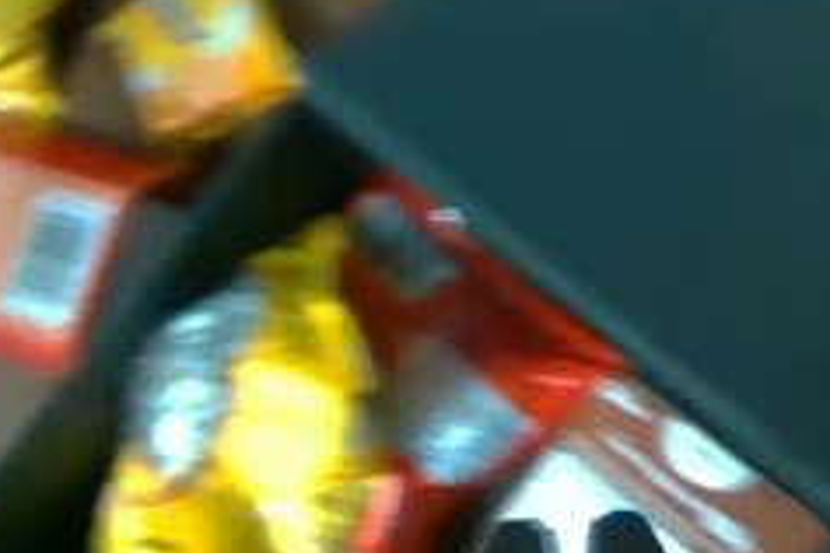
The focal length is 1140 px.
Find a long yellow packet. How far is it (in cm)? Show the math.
Pixel: (243, 470)
Edge pixels: (124, 451), (361, 511)
Size in the image = √((361 − 124)² + (511 − 451)²) = 244 px
True size ≈ 6.9 cm
Depth = focal length × true size ÷ size in the image = 1140 × 6.9 ÷ 244 = 32.2 cm
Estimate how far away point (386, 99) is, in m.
0.322
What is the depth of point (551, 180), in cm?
31.0
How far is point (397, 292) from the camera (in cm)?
35.3
